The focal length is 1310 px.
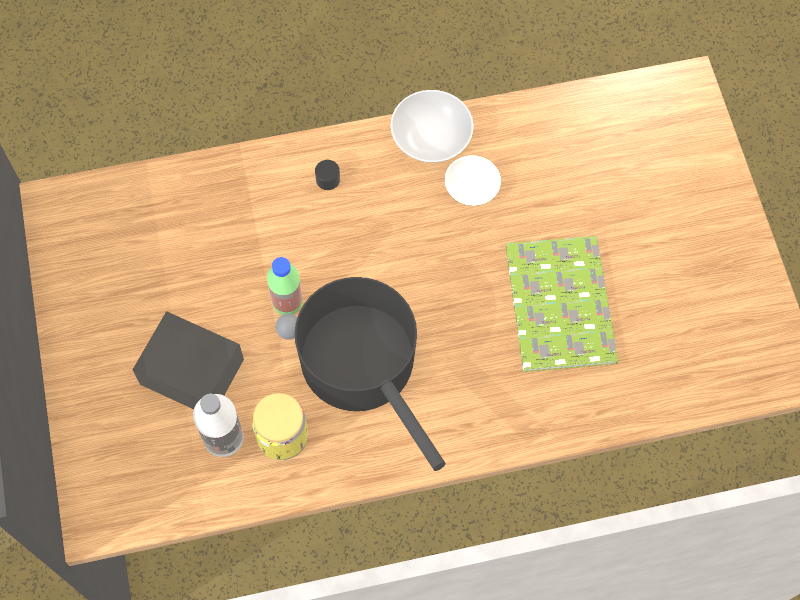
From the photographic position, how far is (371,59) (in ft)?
10.536

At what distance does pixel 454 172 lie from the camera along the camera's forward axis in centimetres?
236.8

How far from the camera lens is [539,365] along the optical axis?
2.225m

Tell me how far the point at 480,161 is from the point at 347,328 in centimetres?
39.7

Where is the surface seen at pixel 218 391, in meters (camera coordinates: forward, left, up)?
(2.165, 0.300, -0.151)

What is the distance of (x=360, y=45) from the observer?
3.227 metres

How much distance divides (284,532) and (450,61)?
1.222 meters

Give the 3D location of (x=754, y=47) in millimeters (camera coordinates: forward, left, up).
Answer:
(3238, -876, 624)

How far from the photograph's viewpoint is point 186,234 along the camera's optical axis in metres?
2.327

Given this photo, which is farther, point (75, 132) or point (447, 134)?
point (75, 132)

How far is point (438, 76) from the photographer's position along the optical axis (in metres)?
3.195

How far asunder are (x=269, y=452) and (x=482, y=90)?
1356 millimetres

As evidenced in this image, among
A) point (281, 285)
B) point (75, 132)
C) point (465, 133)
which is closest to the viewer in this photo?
point (281, 285)

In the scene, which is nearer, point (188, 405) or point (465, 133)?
point (188, 405)

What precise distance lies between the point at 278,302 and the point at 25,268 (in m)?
0.445

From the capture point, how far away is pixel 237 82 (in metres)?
3.182

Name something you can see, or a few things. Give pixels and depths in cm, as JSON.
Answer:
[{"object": "pot", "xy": [361, 350], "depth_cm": 224.2}, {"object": "jar", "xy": [280, 426], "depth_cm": 207.9}]

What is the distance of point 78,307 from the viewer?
2.271m
